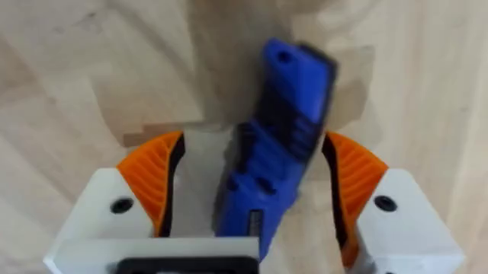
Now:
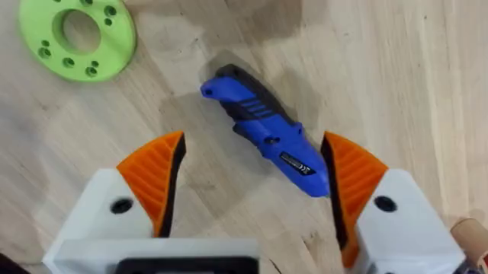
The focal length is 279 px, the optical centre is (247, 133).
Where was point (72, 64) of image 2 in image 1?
out of view
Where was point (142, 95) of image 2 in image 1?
[34, 87]
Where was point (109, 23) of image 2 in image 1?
out of view
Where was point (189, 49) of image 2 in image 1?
[109, 22]
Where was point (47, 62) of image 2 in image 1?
out of view
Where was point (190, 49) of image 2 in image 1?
[110, 22]
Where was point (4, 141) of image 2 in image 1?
out of view
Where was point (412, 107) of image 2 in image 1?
[429, 138]
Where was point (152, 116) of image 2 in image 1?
[53, 119]
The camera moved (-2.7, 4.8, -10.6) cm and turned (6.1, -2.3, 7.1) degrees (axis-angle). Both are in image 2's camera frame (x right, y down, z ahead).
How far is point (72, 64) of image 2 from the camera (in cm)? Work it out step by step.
Match in image 1: out of view, so can't triangulate
Depth ≈ 26.1 cm
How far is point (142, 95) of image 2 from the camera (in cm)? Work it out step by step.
Match in image 1: (34, 87)
Lens distortion: small
Corrected for the turn = (34, 87) rotated by (-6.1, 2.3, -7.1) degrees = (50, 143)
Disparity in x = 50 - 142 = -92 px
Pixels from centre = 50 - 247 = -197 px
Depth = (focal length * move right - pixels from centre * move ahead) / disparity = (279 * (-2.7) - (-197) * (-10.6)) / (-92) = (-753.3 - 2088.2) / (-92) = -2841.5 / (-92) = 30.9 cm
